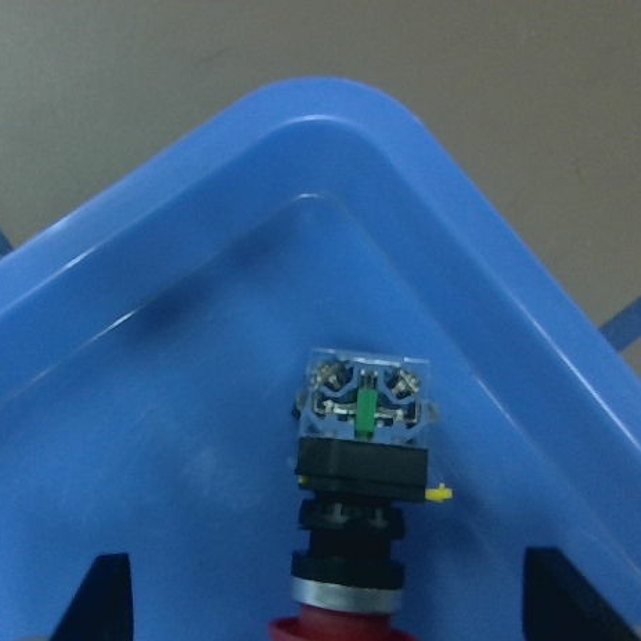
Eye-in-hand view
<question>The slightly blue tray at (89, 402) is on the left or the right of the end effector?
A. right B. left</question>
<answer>B</answer>
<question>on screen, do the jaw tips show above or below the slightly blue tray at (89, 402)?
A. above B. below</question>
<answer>B</answer>
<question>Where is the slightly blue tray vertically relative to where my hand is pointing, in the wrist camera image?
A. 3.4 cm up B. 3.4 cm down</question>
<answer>A</answer>
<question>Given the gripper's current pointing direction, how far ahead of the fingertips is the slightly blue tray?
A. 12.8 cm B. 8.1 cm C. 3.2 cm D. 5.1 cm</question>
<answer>C</answer>
